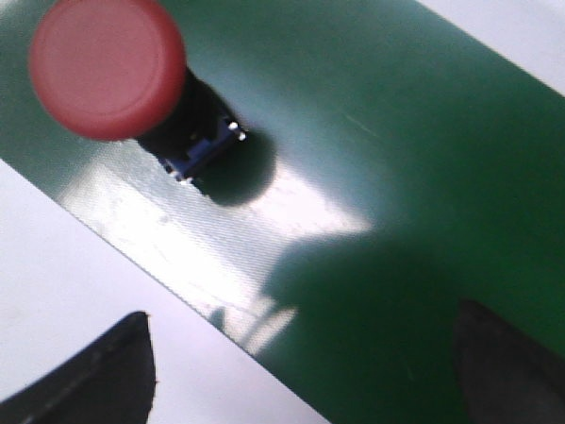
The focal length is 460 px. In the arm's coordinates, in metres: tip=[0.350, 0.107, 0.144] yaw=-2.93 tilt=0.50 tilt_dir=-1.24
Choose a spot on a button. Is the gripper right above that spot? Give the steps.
Button: at (108, 68)
Going straight down, the gripper lands at: (316, 321)
Gap right in the picture ≈ -0.039 m
Gap up in the picture ≈ 0.063 m
Picture right, in the arm's axes = (cos(yaw), sin(yaw)) = (cos(-2.93), sin(-2.93)) = (-0.978, -0.210)
Picture up, in the arm's axes = (-sin(yaw), cos(yaw)) = (0.210, -0.978)
Move = gap right · picture right + gap up · picture up = -0.039 · (-0.978, -0.210) + 0.063 · (0.210, -0.978) = (0.051, -0.053) m
New position = tip + move = (0.350, 0.107) + (0.051, -0.053) = (0.401, 0.054) m
Length of the move = √(0.051² + (-0.053)²) = 0.074 m
Lined up (within 0.02 m)? 0.074 ≥ 0.02, so no
